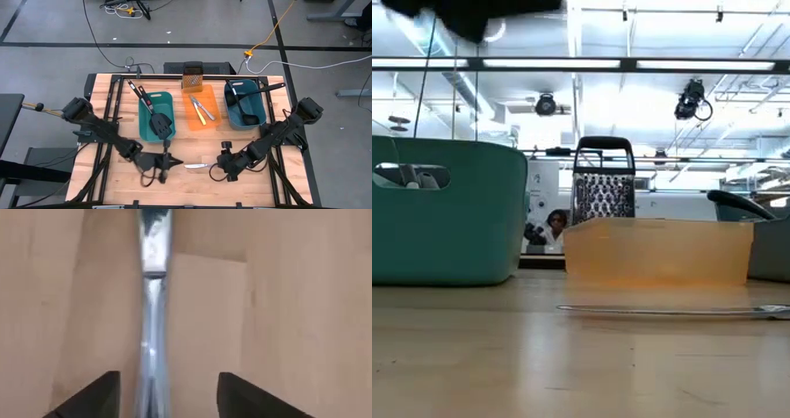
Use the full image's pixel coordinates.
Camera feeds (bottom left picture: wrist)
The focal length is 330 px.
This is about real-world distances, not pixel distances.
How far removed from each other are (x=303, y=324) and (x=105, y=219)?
0.12 meters

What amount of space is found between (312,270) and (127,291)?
4.12 inches

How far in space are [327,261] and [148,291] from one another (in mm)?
104

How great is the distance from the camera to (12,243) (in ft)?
0.55

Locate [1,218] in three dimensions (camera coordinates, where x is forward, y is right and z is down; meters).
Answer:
(0.169, -0.101, -0.052)

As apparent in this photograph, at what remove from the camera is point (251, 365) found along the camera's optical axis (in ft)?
0.57

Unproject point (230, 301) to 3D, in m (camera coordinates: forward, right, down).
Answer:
(0.180, 0.023, -0.006)

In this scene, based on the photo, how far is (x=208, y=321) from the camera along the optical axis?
0.574 ft

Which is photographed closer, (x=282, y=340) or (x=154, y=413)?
(x=154, y=413)

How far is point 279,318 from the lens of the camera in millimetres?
183

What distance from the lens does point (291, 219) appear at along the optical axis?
20.0 cm

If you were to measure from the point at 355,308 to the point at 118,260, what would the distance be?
0.13 metres

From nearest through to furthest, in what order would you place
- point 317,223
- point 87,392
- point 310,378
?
point 87,392
point 310,378
point 317,223

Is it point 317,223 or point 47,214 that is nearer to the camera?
point 47,214

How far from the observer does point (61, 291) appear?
16.5 cm

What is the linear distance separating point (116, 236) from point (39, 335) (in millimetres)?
68

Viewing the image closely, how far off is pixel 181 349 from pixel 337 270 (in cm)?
10.1

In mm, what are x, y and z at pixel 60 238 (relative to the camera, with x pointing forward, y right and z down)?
(172, -68, -41)

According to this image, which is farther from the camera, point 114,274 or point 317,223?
point 317,223

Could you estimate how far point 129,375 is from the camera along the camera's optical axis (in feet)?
0.53

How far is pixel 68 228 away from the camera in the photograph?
0.17 meters

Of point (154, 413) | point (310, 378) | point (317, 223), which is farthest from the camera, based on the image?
point (317, 223)

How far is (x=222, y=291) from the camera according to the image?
18.1 cm
